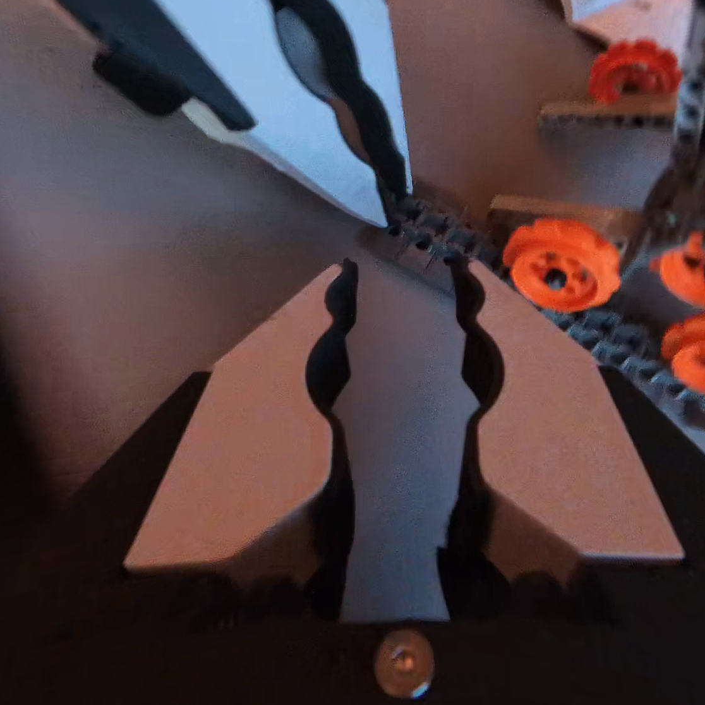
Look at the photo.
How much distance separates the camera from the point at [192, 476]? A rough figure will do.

It's 8 centimeters away.

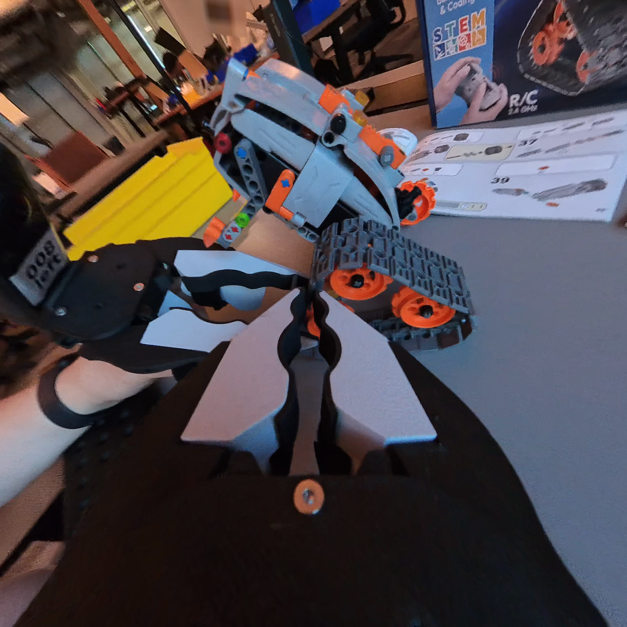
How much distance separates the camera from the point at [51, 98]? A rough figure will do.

It's 463 centimeters away.

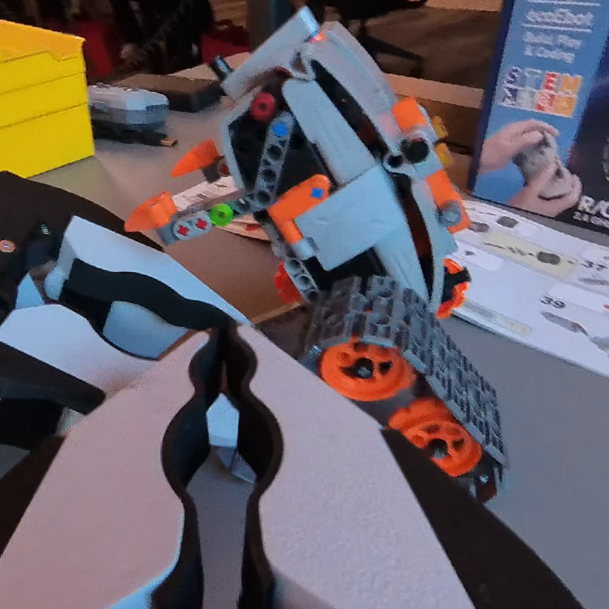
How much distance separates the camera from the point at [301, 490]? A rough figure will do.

It's 8 centimeters away.

